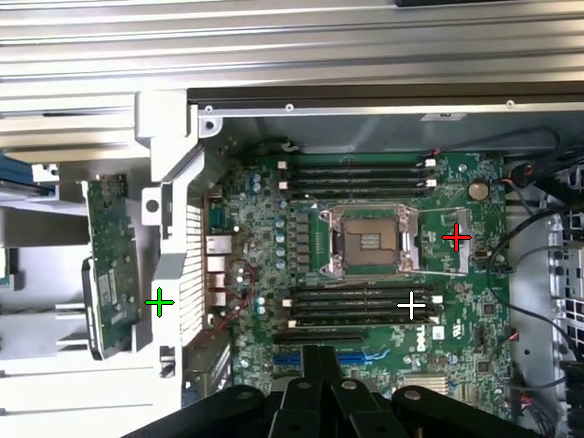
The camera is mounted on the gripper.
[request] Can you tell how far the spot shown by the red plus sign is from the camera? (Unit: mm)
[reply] Approx. 367 millimeters.
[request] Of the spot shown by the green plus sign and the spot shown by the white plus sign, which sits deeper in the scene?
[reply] The spot shown by the white plus sign.
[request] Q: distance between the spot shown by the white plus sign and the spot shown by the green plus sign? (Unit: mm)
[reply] Approx. 251 millimeters.
